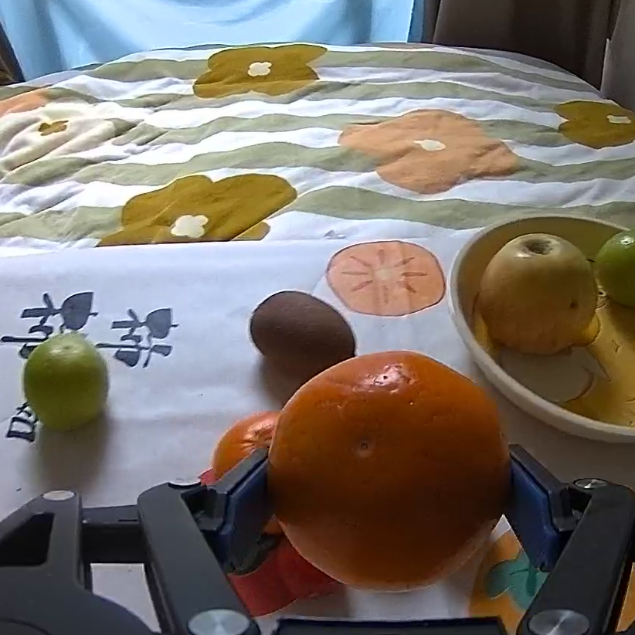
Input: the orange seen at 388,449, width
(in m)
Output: 0.054
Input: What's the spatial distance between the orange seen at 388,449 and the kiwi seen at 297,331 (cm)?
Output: 20.8
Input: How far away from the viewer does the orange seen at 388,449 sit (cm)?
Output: 11.7
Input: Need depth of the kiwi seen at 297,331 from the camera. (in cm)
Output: 31.7
